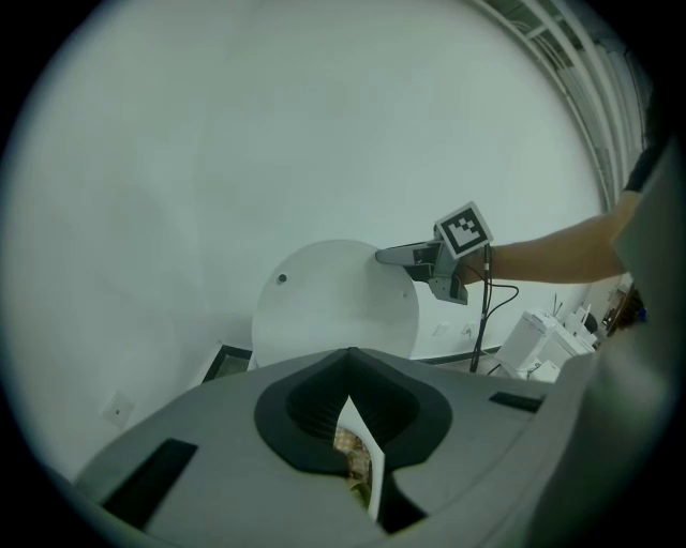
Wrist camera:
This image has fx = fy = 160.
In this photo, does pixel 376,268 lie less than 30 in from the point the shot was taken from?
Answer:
yes
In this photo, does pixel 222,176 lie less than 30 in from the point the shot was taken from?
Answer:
yes
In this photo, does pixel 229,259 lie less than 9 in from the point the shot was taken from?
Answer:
no
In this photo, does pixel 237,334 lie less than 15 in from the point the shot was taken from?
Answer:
no
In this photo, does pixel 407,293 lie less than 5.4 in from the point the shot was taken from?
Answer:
no
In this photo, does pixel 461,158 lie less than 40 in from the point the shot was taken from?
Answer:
yes
